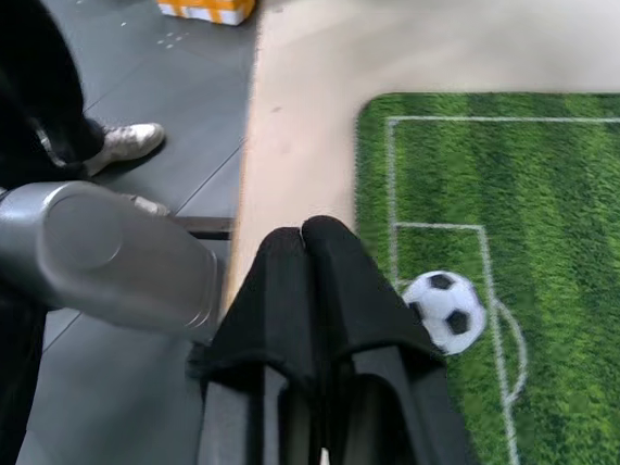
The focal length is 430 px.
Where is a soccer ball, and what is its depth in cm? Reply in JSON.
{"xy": [441, 297], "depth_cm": 11.6}
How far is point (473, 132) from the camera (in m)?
0.164
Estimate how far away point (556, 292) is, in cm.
13.1
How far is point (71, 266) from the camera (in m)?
0.282
